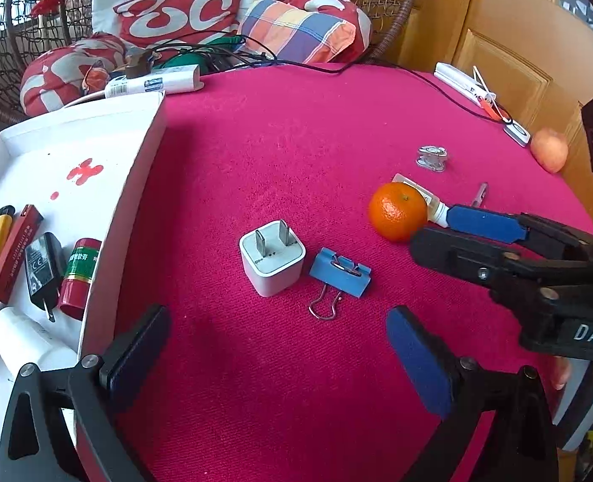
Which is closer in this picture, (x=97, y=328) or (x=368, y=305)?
(x=97, y=328)

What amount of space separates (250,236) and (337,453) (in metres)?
0.12

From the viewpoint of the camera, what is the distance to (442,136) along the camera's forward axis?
27.6 cm

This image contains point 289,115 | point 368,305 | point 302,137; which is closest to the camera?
point 368,305

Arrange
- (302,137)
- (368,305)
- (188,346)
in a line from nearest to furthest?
(188,346) → (368,305) → (302,137)

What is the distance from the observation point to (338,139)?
232 mm

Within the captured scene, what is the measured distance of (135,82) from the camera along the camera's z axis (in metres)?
0.23

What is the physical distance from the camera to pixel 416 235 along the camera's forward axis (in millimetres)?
110

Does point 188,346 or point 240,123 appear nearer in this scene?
point 188,346

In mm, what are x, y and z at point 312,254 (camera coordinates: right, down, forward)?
(10, 8, 156)

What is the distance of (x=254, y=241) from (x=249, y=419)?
0.286ft

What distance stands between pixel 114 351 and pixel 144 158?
138 mm

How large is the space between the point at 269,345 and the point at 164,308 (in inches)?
2.14

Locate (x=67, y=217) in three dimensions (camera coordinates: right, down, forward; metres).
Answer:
(-0.172, -0.017, 0.140)

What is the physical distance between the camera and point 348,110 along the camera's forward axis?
0.892ft

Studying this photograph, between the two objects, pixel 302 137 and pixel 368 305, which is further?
pixel 302 137

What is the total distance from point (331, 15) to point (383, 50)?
0.428ft

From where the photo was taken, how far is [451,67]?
1.426 ft

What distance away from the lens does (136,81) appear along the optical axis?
22.8 centimetres

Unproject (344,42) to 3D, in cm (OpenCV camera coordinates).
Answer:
(8.7, -33.3, 34.0)

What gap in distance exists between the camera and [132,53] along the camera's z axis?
1.300ft

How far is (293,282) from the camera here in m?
0.14

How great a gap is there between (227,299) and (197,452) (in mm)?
84
